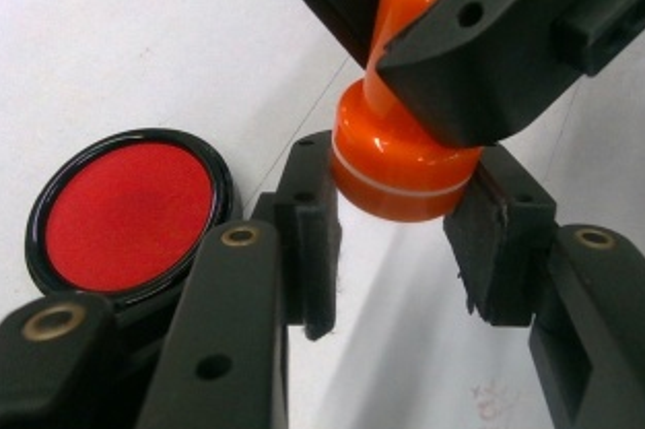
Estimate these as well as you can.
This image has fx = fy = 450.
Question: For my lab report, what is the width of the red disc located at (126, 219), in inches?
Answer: 2.2 in

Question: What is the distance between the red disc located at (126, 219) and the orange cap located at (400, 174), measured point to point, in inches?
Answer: 4.5 in

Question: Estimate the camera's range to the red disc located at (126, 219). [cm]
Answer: 14.6 cm

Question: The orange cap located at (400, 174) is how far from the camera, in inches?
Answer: 2.8 in

